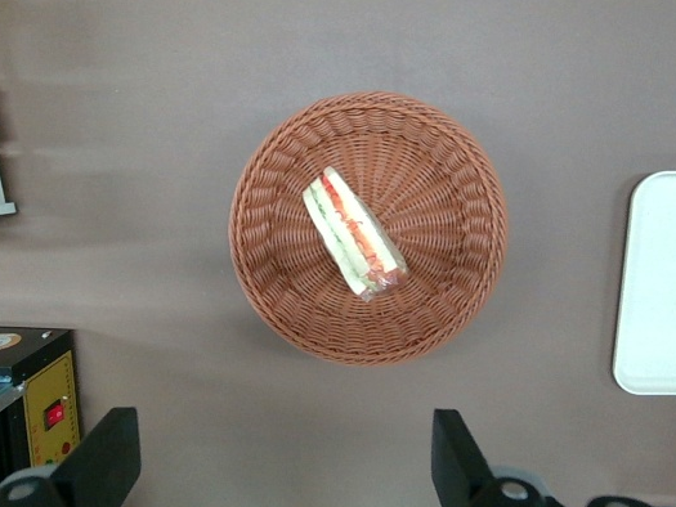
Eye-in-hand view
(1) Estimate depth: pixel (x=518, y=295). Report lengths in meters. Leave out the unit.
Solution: 0.594
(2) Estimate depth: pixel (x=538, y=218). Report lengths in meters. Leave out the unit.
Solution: 0.576
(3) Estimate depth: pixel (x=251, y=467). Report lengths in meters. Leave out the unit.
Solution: 0.649
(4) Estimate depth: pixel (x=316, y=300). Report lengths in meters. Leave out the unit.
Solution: 0.588
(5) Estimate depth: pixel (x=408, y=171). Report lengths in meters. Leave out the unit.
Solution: 0.556
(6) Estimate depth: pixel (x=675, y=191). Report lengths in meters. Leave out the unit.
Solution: 0.563
